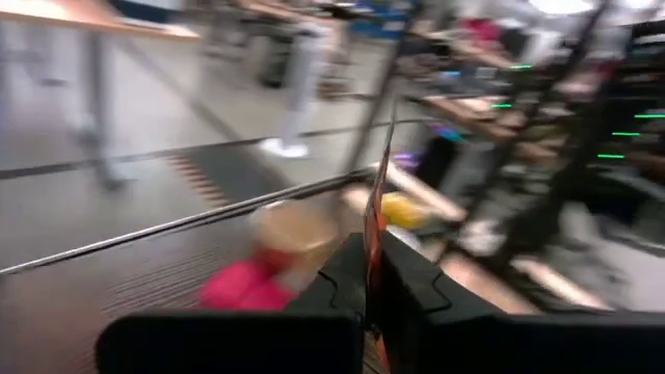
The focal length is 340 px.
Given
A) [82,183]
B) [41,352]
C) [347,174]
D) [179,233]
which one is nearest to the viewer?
[41,352]

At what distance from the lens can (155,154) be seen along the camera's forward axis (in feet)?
6.843

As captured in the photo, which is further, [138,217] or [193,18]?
[193,18]

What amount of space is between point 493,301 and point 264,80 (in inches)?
144.59

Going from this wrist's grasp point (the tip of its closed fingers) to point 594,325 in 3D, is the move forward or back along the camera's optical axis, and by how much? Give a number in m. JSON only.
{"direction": "back", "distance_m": 0.075}

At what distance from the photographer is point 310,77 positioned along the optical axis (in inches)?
90.22

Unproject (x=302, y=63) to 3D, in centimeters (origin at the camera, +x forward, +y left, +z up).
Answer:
(224.0, 21.2, 84.0)

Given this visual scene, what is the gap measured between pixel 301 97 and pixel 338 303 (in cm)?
240.5

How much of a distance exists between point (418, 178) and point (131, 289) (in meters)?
2.365

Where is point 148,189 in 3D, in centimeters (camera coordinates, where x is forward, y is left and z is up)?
(180.4, 100.6, 0.1)

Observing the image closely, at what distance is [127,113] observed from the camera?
93.70 inches

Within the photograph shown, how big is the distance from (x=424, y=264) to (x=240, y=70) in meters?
4.360

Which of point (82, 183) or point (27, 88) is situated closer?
point (82, 183)

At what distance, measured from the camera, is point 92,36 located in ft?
5.028

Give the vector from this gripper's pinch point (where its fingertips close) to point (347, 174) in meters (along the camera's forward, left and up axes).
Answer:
(0.729, -0.022, 0.058)

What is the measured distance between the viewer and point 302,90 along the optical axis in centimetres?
233.3

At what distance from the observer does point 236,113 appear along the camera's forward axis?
2975 mm

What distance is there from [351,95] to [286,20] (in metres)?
1.312

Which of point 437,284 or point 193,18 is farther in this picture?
point 193,18

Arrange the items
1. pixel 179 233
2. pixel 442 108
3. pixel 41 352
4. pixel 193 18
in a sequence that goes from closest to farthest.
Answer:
pixel 41 352
pixel 179 233
pixel 442 108
pixel 193 18

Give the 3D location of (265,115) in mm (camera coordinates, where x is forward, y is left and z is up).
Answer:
(3136, 644, 690)

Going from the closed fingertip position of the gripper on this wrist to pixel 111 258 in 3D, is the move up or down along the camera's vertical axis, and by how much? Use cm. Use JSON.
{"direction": "down", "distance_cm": 7.2}

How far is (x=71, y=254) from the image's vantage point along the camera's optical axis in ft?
1.401

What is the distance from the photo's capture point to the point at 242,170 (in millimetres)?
2242

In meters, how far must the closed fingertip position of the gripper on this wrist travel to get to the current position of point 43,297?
0.446

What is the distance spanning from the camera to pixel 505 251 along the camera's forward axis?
0.666 meters

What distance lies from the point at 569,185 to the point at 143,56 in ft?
12.874
